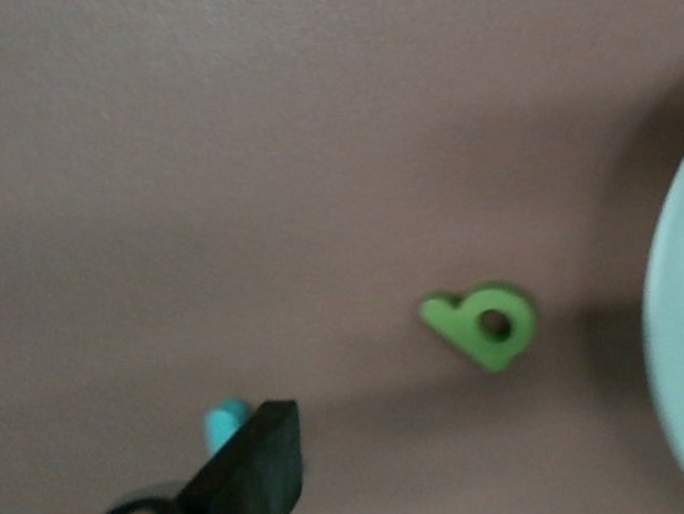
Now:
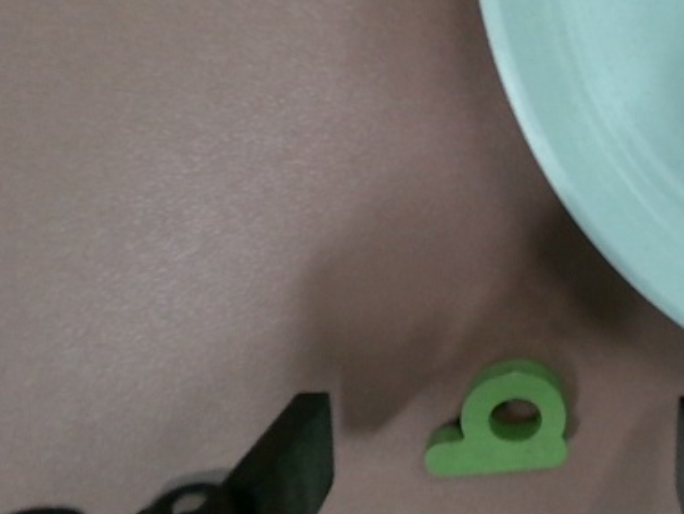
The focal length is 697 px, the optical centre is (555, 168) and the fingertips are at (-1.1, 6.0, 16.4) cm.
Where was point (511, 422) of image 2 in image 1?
[486, 324]
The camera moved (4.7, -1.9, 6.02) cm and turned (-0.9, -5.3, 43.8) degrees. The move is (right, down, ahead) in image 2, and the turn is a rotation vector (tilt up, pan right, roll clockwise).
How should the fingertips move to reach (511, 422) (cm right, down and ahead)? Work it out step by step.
In image 1: (486, 324)
Lens distortion: small
With the camera's turn undone = (486, 324) rotated by (0.9, 5.3, -43.8) degrees = (668, 295)
Parallax in x = 668 − 511 = 157 px
Pixels from centre = 668 − 555 = 113 px
Depth = (focal length × move right − pixels from centre × move ahead) / parallax = (697 × 4.7 − 113 × 6.02) / 157 = (3275.9 − 680.26) / 157 = 2595.64 / 157 = 16.5 cm
Right of the camera = (x − centre x) × depth / focal length = (511 − 555) × 16.5 / 697 = -1.0 cm
Down from the camera = (y − centre y) × depth / focal length = (422 − 168) × 16.5 / 697 = 6.0 cm
From the fingertips = (right, down, depth) − fingertips = (-1.0, 6.0, 16.5) − (-1.1, 6.0, 16.4) = (0.1, 0.0, 0.1) cm
If I closed now, would that point be between the fingertips? yes
